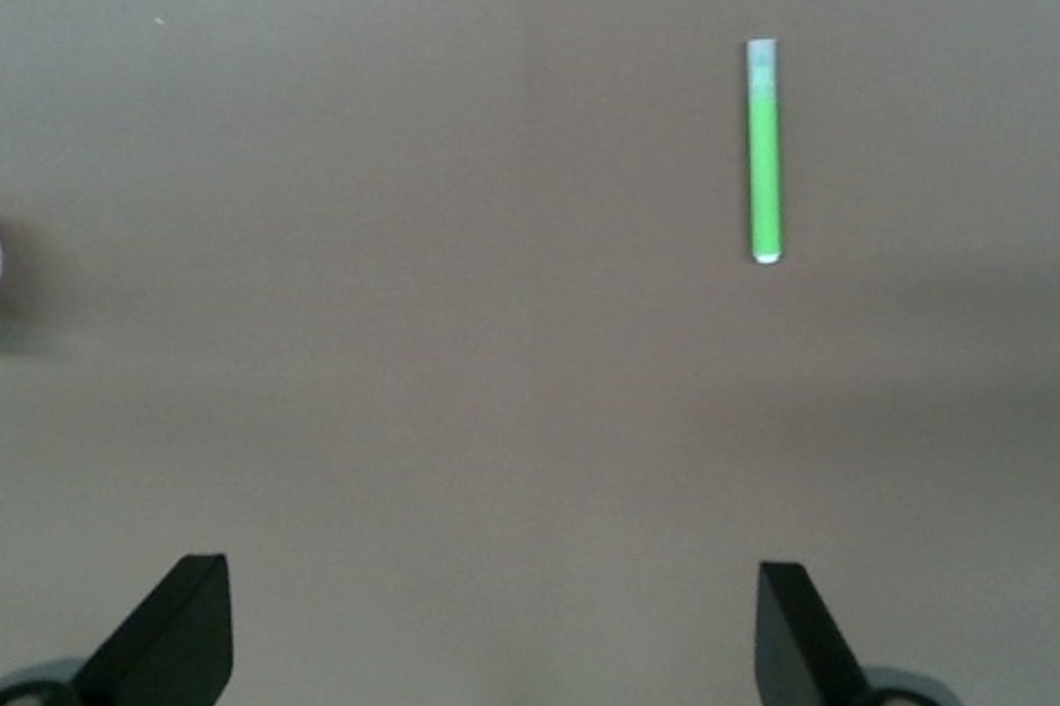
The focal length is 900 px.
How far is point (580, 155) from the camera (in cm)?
54.6
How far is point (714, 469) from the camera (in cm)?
58.3
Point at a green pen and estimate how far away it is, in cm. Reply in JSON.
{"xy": [765, 148], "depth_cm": 53.2}
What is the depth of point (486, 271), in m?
0.56
